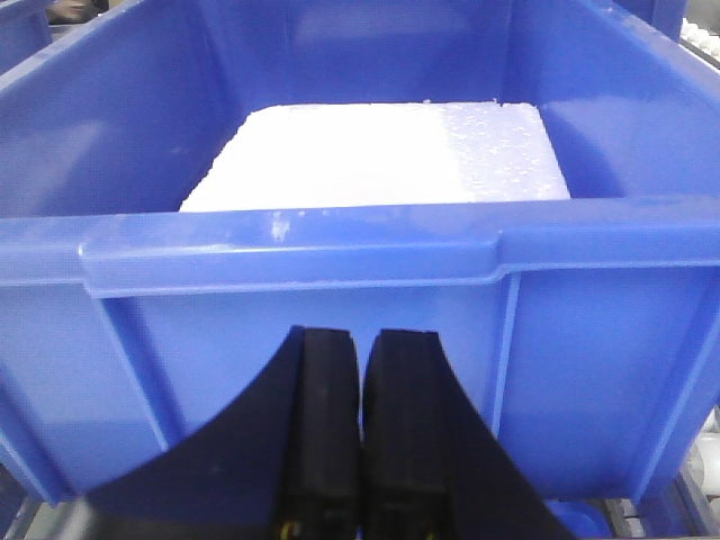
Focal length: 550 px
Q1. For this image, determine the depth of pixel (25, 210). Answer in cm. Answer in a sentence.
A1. Seen from the camera, pixel (25, 210) lies at a depth of 27.2 cm.

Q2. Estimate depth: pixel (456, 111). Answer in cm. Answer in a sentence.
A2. In camera coordinates, pixel (456, 111) has a depth of 46.0 cm.

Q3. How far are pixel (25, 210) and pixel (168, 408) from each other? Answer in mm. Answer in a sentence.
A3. In the real scene, pixel (25, 210) and pixel (168, 408) are separated by 125 mm, point to point.

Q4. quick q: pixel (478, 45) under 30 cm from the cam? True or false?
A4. false

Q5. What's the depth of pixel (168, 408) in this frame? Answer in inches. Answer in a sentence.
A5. The distance between the lens and pixel (168, 408) is 9.0 in.

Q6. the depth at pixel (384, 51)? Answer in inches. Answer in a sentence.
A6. Pixel (384, 51) has a depth from the camera of 23.0 in.

